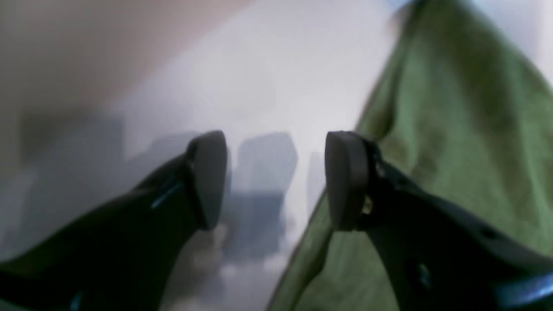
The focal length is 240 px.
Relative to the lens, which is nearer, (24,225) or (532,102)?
(24,225)

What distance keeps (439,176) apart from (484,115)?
0.059 m

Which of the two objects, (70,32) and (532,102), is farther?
(532,102)

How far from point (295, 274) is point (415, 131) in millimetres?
123

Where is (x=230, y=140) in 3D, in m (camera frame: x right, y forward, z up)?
(-0.032, 0.145, 0.011)

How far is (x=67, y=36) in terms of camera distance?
126mm

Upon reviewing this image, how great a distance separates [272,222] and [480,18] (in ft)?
0.678

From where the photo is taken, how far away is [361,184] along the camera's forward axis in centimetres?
7.6

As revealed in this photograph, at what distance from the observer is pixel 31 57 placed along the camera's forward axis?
123 mm

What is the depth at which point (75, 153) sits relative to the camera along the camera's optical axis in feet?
0.422

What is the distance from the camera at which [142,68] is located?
13.4cm

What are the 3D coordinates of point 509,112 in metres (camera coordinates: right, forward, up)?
(0.167, 0.170, 0.033)

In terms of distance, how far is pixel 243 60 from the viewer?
14.4 centimetres

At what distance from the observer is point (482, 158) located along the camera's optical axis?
171mm

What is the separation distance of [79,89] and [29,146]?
4.0 cm

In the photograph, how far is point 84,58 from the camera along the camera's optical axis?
128 millimetres

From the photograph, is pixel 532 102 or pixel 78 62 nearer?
pixel 78 62

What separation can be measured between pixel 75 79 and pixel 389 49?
7.55 inches

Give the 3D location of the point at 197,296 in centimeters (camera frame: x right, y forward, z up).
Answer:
(-5.2, 14.4, -8.6)

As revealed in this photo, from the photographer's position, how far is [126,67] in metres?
0.132

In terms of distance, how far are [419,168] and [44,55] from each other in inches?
9.21
